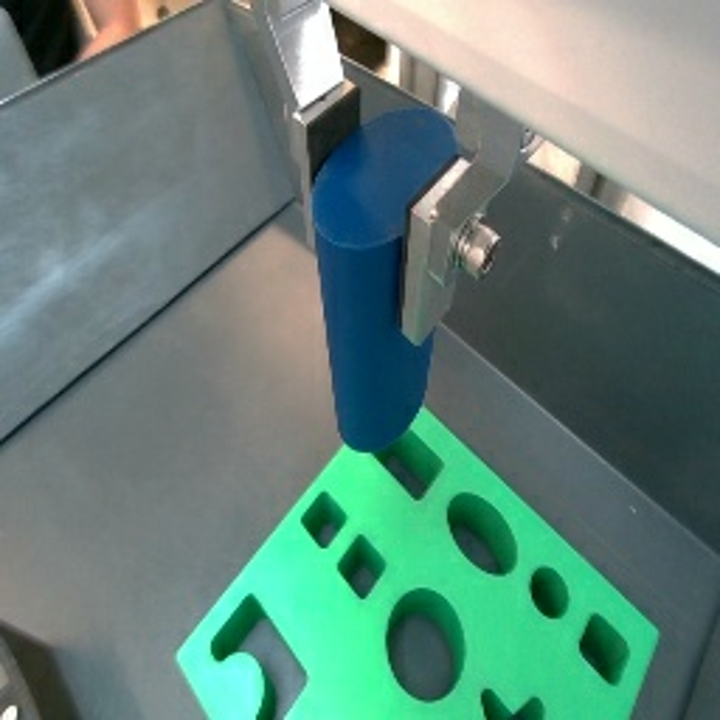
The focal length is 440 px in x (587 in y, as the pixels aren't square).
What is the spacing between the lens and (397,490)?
34.7 centimetres

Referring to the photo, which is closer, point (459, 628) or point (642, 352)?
point (459, 628)

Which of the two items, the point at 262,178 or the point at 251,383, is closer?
the point at 251,383

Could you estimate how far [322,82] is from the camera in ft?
0.439

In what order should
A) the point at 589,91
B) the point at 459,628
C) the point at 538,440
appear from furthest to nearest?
the point at 538,440, the point at 459,628, the point at 589,91

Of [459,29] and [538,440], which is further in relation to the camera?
[538,440]

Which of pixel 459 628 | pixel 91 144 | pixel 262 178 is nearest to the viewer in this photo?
pixel 459 628

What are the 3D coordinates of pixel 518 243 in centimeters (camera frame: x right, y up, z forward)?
(14.4, 7.5, 37.6)

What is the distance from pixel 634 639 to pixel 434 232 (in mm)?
299

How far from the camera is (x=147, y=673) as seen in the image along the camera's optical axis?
337mm

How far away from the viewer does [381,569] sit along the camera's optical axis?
33.8 cm

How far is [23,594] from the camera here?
367 mm

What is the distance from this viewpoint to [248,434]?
1.421 feet

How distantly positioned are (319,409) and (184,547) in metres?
0.155

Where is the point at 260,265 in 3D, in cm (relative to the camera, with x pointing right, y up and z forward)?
(-11.4, 8.8, 54.5)

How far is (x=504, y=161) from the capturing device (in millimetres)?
107

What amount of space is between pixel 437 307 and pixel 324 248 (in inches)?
1.43

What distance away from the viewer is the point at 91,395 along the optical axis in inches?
18.12

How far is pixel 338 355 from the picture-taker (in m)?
0.158

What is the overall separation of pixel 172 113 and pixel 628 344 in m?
0.498

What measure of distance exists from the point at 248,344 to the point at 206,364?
0.156 ft

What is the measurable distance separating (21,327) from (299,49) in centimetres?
44.4

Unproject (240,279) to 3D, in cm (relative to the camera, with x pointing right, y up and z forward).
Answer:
(-13.6, 7.3, 53.5)
